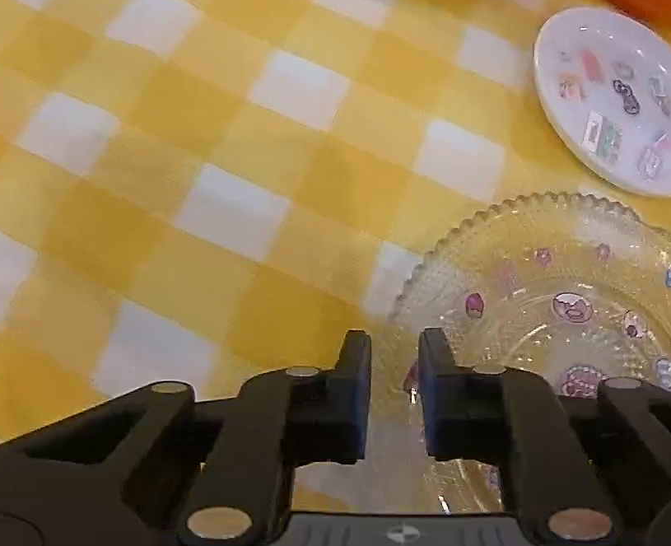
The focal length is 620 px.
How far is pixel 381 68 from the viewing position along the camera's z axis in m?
0.212

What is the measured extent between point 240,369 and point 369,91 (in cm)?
10.6

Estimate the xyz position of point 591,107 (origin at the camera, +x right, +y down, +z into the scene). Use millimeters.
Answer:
(102, -65, 222)

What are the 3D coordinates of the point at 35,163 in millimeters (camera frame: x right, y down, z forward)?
(-94, -31, 173)

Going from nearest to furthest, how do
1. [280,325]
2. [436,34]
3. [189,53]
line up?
[280,325]
[189,53]
[436,34]

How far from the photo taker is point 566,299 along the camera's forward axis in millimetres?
177

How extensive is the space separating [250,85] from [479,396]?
140 mm

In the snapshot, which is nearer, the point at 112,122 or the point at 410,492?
the point at 410,492

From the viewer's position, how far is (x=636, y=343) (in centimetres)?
17.6

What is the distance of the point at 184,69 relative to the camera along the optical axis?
195 mm

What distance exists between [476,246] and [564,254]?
0.097 feet

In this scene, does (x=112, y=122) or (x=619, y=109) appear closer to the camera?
(x=112, y=122)

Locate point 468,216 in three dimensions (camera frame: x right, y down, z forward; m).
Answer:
(0.043, -0.018, 0.196)

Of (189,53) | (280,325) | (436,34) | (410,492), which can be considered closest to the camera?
(410,492)

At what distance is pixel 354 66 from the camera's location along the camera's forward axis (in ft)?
0.689

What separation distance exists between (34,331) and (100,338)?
0.020 m

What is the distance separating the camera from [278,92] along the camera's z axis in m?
0.200

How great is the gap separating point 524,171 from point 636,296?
60 millimetres

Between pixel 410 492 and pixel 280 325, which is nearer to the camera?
pixel 410 492

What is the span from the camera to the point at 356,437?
9.5 cm

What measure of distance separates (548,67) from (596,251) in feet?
0.277

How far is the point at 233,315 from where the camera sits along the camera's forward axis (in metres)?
0.170

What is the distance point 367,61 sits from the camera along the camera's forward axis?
21.2 cm
